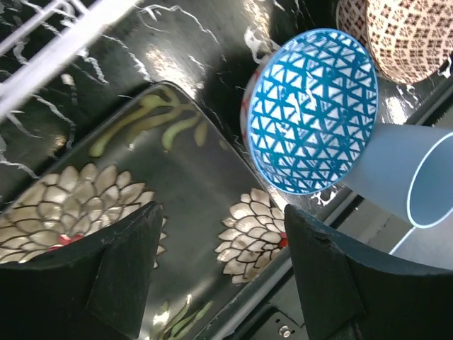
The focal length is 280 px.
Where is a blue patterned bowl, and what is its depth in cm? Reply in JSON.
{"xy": [313, 108], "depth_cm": 24.5}
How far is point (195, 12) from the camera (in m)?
0.20
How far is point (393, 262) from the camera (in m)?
0.07
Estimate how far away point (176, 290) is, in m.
0.25
